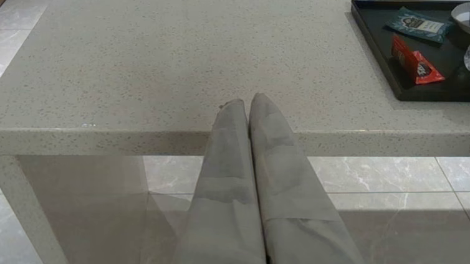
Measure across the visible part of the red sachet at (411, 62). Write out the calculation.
Real size ≈ 7.0 cm
Edge pixels: (392, 43), (431, 82)
Size in pixels = √((431 − 392)² + (82 − 43)²) = 55 px
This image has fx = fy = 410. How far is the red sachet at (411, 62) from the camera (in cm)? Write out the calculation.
Depth = focal length × real size ÷ size in pixels = 410 × 7.0 ÷ 55 = 52.2 cm
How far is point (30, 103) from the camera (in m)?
0.457
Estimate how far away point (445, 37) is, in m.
0.581
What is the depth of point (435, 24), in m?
0.592
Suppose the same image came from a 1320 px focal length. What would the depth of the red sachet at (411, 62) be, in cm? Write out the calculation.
Depth = focal length × real size ÷ size in pixels = 1320 × 7.0 ÷ 55 = 168.0 cm
